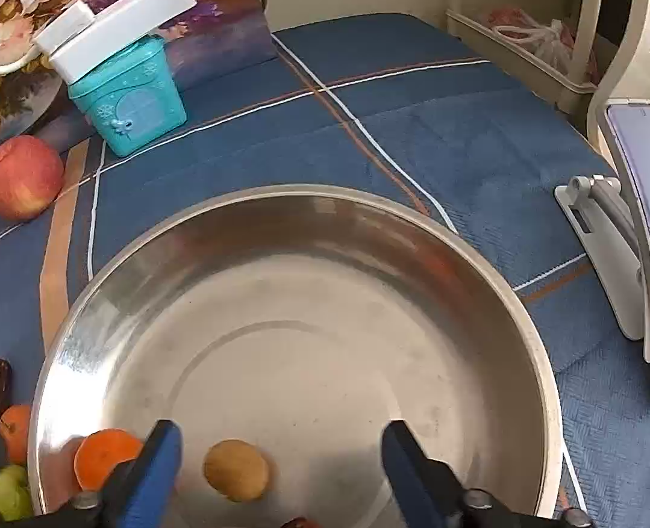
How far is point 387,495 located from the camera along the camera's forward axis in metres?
0.129

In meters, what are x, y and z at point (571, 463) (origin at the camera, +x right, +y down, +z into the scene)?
(0.118, 0.083, 0.124)

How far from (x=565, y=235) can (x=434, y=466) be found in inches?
6.99

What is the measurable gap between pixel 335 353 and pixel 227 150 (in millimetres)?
164

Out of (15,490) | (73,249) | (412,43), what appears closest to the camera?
(15,490)

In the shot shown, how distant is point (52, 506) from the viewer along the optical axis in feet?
0.340

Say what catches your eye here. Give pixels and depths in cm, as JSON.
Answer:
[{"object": "tangerine", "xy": [106, 457], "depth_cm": 11.8}, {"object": "steel bowl", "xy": [491, 291], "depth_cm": 14.2}]

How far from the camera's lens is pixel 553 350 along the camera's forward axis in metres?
0.155

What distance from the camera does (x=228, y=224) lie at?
0.596ft

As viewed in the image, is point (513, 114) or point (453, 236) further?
point (513, 114)

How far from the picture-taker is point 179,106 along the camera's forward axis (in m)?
0.274

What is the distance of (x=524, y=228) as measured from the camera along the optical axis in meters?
0.195

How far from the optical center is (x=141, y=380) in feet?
0.532

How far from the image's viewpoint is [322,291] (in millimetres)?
181

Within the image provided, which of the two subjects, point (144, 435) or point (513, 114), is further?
point (513, 114)

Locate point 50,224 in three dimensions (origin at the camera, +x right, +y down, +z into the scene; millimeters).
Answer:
(-212, -41, 233)

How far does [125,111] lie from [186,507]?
274 mm

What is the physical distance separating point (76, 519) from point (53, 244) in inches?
9.22
